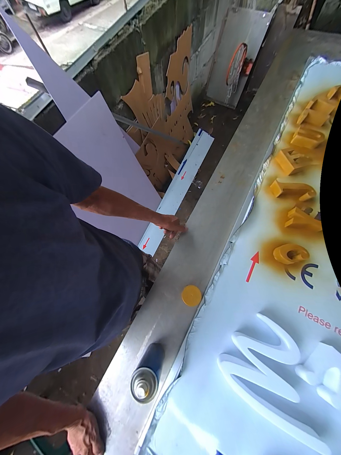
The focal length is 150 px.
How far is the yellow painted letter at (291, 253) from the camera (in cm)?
53.2
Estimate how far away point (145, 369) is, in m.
0.37
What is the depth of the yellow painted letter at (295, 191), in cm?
61.2
